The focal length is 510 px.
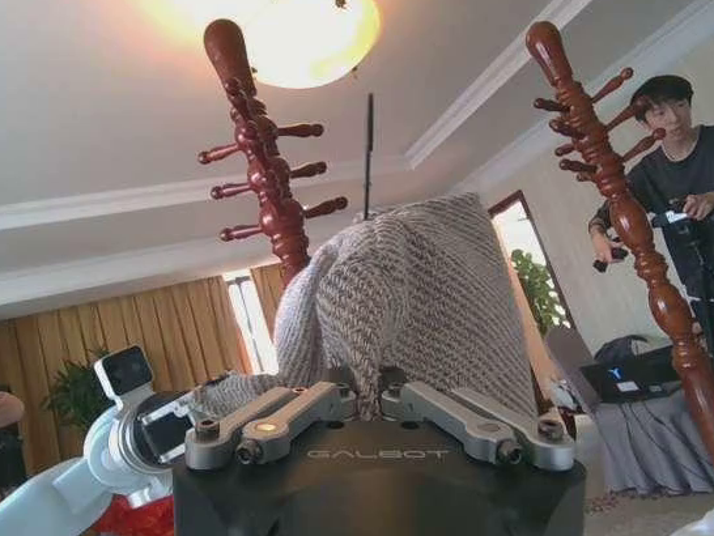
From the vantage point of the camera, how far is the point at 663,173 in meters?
2.07

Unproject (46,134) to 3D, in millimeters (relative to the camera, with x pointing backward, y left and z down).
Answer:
(-2597, 1635, -707)

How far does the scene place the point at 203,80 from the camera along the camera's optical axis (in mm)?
2590

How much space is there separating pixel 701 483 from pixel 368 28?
8.327 feet

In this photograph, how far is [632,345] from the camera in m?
3.80

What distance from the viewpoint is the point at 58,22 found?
1.96 m

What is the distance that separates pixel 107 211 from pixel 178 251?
1.11 meters

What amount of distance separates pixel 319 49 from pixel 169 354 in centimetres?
376.0

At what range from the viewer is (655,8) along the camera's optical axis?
3115 millimetres

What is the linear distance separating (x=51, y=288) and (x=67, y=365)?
27.76 inches

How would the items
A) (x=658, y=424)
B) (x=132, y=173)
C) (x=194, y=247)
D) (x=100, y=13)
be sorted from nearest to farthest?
(x=100, y=13) < (x=658, y=424) < (x=132, y=173) < (x=194, y=247)

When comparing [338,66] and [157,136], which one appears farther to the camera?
[157,136]

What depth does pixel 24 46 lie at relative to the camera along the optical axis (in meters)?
2.01

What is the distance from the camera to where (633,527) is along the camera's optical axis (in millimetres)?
2329

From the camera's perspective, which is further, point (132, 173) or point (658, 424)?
point (132, 173)

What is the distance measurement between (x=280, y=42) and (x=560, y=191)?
3307 mm

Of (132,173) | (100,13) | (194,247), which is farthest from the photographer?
(194,247)

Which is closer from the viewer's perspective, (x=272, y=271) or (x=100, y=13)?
(x=100, y=13)

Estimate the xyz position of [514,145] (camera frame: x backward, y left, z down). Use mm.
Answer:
(-4761, -1451, -1131)

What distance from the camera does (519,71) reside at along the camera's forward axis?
131.36 inches

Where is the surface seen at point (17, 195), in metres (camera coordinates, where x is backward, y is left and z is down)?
(-3.097, 2.132, -0.456)

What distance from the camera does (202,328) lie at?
5.07 meters

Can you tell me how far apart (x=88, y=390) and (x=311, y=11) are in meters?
3.63
